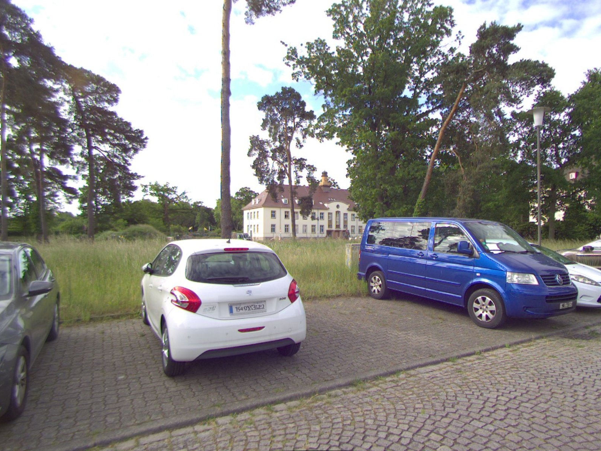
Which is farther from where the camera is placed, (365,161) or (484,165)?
(365,161)

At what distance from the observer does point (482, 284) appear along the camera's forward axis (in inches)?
265

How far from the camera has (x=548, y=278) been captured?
6037mm

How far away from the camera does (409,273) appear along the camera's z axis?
7.86 metres

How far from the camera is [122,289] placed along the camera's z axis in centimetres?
796

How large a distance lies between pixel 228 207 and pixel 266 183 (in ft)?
116

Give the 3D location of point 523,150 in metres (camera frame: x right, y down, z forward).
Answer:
(25.73, -8.26, 41.30)

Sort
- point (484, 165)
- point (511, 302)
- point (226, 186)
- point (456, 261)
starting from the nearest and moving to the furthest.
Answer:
point (511, 302), point (456, 261), point (226, 186), point (484, 165)

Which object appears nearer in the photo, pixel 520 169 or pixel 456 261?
pixel 456 261

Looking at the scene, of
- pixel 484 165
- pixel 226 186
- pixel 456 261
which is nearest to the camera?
pixel 456 261

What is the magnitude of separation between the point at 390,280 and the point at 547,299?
320cm

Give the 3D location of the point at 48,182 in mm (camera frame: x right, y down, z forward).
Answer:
(-31559, -5236, 48280)

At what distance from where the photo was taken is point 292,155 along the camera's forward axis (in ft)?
173

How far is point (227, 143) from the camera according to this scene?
17496 mm

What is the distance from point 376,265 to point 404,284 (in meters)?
0.99

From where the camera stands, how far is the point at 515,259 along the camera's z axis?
20.3ft

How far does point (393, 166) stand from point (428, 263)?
35.2 meters

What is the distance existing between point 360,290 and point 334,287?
26.6 inches

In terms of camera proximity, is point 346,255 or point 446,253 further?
point 346,255

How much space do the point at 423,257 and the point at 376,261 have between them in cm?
151

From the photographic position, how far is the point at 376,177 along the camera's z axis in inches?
1506

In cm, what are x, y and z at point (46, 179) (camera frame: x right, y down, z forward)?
(-3212, -566, 4861)

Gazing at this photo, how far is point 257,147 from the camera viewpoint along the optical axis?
52.2m
